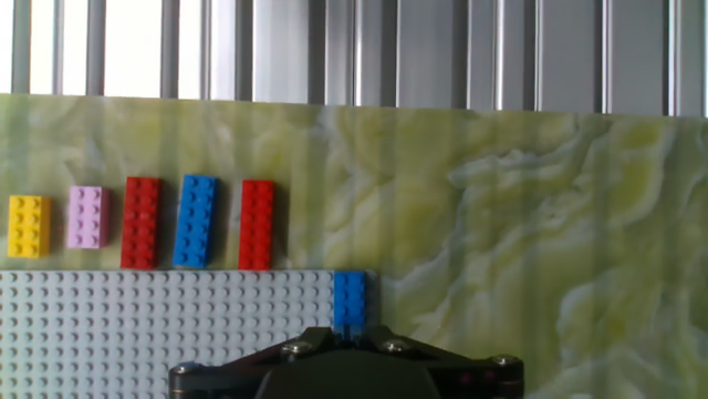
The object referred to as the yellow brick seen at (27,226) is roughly 3 cm long.
